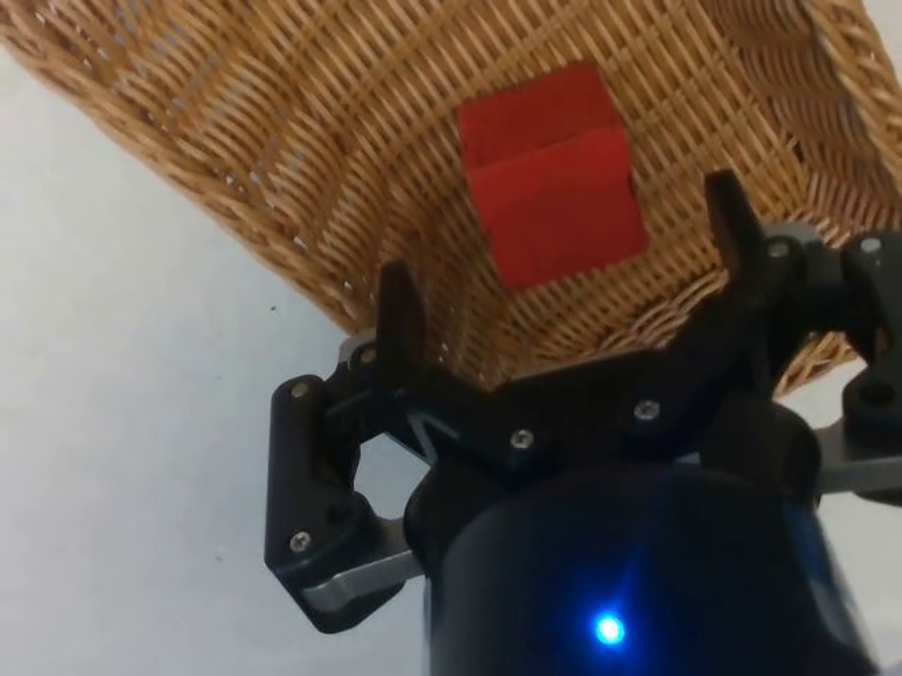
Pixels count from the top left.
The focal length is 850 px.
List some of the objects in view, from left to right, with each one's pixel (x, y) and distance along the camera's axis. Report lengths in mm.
1. brown wicker basket: [320, 134], 302 mm
2. red block: [547, 159], 262 mm

